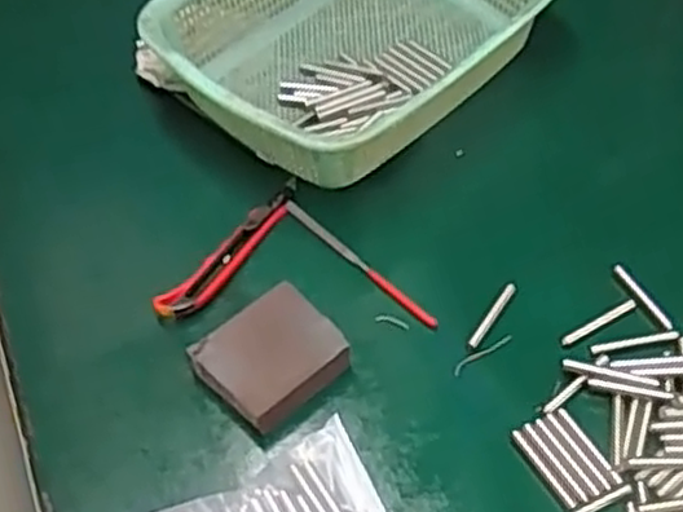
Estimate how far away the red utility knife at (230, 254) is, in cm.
63.9
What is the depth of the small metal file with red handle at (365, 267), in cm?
63.3
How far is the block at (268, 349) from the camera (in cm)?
57.4
